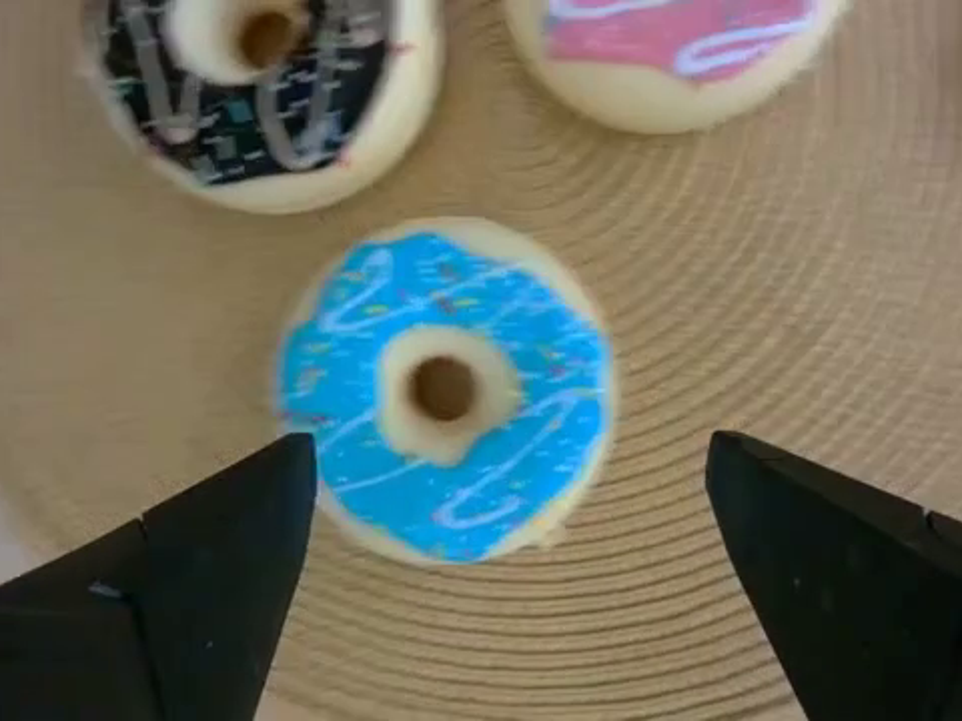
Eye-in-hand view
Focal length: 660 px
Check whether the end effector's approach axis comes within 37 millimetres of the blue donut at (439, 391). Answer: yes
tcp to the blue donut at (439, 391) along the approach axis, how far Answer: 51 millimetres ahead.
